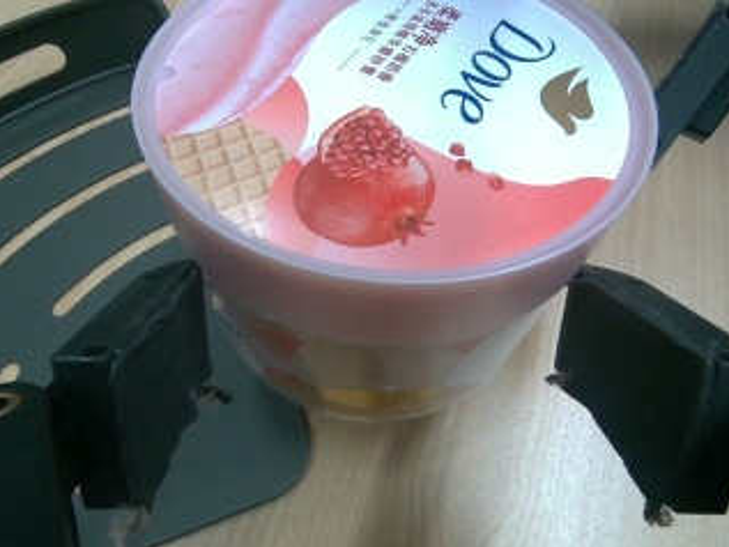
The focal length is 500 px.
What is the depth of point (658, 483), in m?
0.073
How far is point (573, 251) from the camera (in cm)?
7.0
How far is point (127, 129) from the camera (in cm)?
23.3
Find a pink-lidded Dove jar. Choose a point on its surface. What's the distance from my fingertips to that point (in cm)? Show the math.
Where the fingertips would meet: at (380, 309), depth ≈ 11.4 cm
Pink-lidded Dove jar: at (401, 143), depth ≈ 7.6 cm
Ahead = object depth - fingertip depth = 7.6 - 11.4 = -3.8 cm
Right of the fingertips ≈ 0.0 cm
Down from the fingertips ≈ -2.8 cm
Distance = √(ahead² + right² + down²) = √((-3.8)² + 0.0² + (-2.8)²) = 4.7 cm
